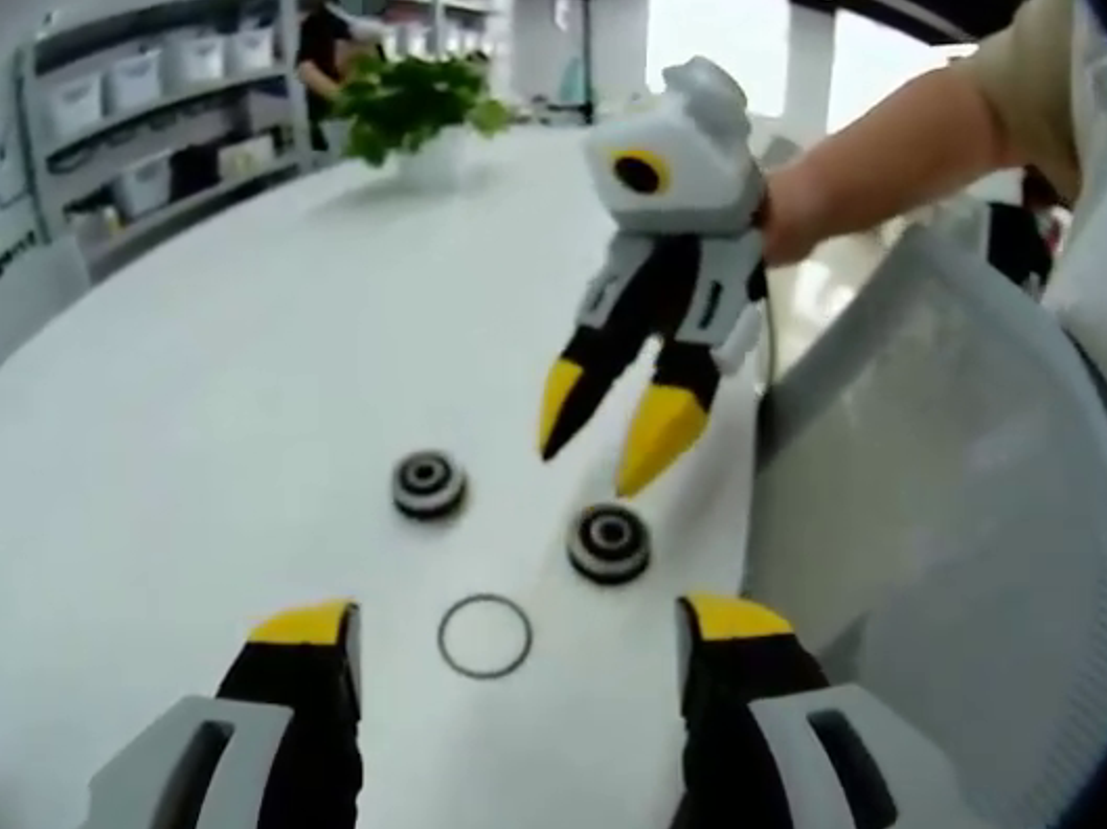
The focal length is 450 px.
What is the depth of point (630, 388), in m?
0.32
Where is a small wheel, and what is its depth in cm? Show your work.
Position in the image: (425, 480)
Edges: (392, 485), (465, 485)
Apparent span = 465 − 392 = 73 px
Physical span ≈ 4.1 cm
Distance = focal length × physical span / apparent span = 450 × 4.1 / 73 = 25.3 cm
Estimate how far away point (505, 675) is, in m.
0.17
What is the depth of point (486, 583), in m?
0.21
